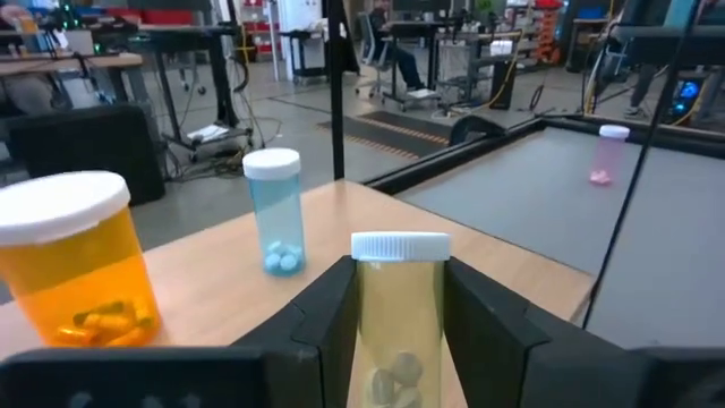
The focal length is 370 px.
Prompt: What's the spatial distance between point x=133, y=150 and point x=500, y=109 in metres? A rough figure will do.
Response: roughly 3.35 meters

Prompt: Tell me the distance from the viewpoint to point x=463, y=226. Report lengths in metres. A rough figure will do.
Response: roughly 0.24 meters

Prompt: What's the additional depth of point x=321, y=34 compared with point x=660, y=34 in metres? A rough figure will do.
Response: roughly 4.32 meters

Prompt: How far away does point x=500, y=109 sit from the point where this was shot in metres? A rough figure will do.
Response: roughly 3.86 meters

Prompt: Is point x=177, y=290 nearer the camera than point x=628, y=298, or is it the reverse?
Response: point x=177, y=290

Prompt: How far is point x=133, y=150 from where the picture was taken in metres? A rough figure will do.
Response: roughly 2.08 meters

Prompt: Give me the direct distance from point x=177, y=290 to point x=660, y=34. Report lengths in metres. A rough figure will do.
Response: roughly 0.91 meters

